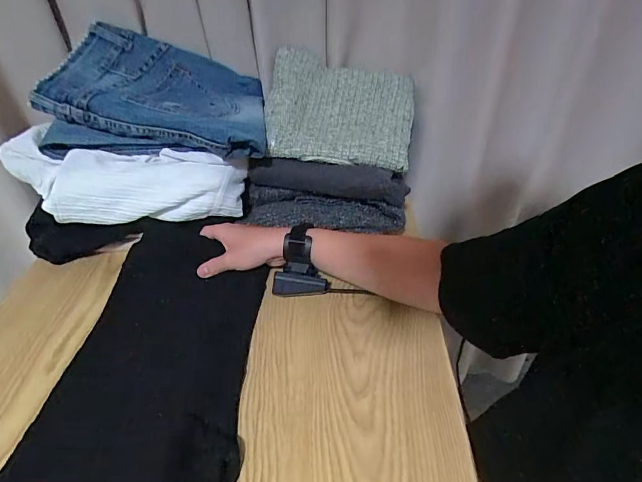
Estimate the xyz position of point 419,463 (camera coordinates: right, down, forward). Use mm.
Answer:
(94, 213, 373)

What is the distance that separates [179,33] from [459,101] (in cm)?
59.1

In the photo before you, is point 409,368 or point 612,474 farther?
point 409,368

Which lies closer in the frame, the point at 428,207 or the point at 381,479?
the point at 381,479

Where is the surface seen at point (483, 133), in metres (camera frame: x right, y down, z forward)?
(0.275, -0.183, 0.663)

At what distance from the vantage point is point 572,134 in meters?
0.647

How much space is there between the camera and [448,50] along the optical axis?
2.014 feet

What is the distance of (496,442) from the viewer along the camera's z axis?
1.235ft

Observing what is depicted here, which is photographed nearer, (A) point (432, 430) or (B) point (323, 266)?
(A) point (432, 430)

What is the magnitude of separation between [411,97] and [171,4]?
1.484 feet

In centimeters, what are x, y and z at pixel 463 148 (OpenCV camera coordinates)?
(24.5, -15.9, 67.3)

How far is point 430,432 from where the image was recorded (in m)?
0.394

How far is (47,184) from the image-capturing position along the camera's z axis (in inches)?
21.31

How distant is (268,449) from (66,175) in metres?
0.417

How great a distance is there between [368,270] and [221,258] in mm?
201

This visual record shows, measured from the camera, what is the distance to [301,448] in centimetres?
38.1

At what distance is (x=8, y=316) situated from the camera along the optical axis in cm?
50.3

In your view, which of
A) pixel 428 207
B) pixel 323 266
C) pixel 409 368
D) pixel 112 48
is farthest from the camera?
pixel 428 207

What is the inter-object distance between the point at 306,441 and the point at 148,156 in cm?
42.0

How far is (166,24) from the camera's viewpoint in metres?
0.785

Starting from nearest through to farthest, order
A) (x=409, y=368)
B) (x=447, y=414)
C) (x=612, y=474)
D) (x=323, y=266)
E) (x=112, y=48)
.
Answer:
(x=612, y=474)
(x=447, y=414)
(x=409, y=368)
(x=323, y=266)
(x=112, y=48)

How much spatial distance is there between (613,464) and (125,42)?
0.769 meters

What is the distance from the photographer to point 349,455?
37.8 centimetres
